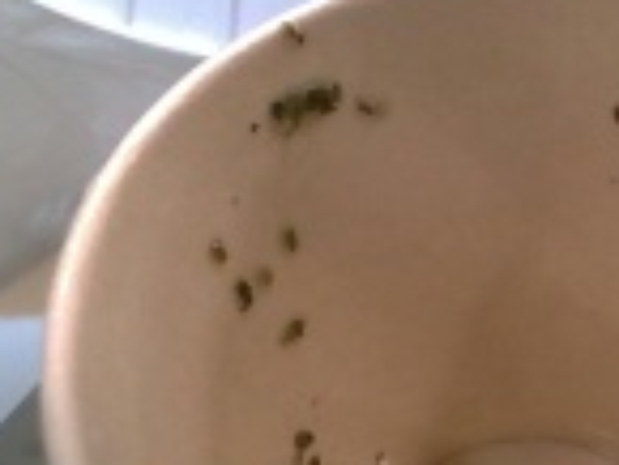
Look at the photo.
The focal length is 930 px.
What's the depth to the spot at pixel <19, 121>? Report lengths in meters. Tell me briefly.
About 0.346 m from the camera.
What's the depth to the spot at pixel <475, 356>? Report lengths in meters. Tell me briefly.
About 0.141 m from the camera.
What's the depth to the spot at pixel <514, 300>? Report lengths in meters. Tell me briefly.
About 0.132 m from the camera.
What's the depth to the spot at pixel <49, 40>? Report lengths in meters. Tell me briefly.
About 0.311 m from the camera.
